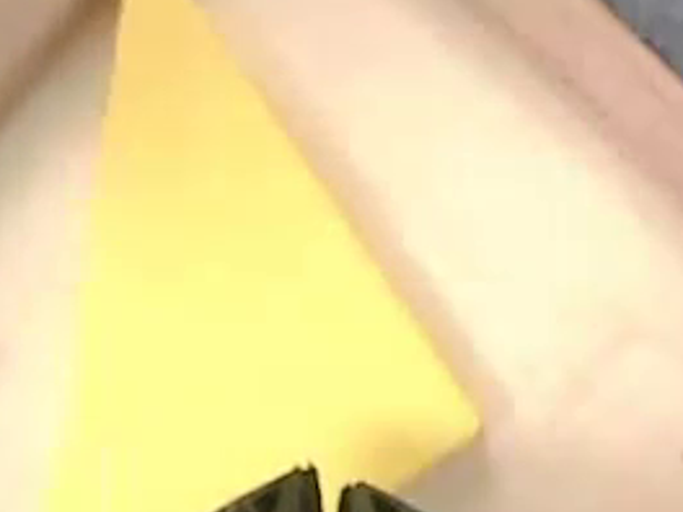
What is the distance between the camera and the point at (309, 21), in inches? 5.7
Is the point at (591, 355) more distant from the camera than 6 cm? Yes.
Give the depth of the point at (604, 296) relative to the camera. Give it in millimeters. 148
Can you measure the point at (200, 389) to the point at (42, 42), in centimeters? 4.5
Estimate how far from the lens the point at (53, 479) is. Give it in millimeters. 147
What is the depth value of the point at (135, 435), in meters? 0.145
